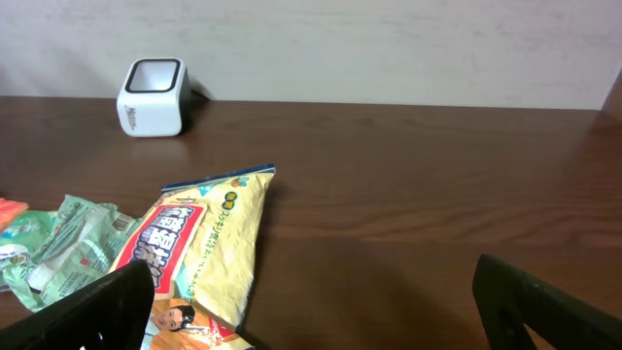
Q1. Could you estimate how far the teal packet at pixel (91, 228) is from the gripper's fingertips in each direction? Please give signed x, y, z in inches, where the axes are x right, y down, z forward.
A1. (-7.2, 0.5, 6.7)

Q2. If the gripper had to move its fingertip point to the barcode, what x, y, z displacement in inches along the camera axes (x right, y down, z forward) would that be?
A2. (-6.8, 0.4, 7.8)

